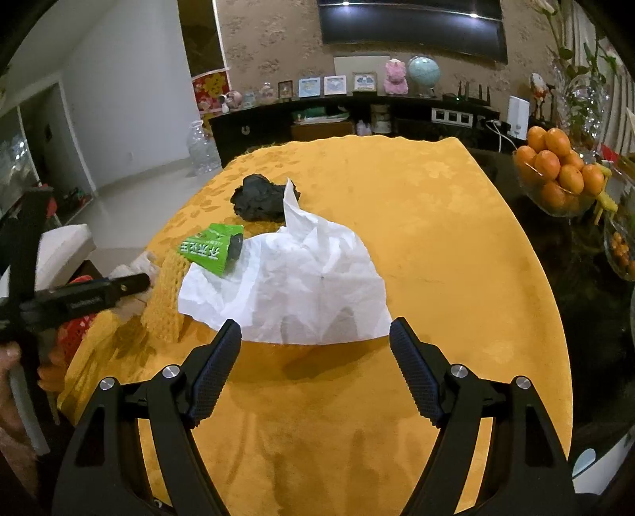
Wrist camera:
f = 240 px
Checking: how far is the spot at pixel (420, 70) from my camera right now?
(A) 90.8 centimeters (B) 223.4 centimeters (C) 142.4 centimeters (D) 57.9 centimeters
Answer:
A
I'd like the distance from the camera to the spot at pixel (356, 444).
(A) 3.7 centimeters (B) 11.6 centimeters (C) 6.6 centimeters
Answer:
B
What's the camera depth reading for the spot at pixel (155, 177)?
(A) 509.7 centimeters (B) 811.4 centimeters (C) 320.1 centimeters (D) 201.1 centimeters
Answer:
D
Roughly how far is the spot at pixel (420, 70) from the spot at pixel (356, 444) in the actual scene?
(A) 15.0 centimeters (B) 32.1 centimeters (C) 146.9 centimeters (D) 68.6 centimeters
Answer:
C
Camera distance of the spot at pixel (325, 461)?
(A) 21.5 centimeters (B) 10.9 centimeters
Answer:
B
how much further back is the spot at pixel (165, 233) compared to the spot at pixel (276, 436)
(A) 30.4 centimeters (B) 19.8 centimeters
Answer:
B
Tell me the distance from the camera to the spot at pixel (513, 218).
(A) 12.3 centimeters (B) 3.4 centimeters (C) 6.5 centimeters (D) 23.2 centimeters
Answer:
D
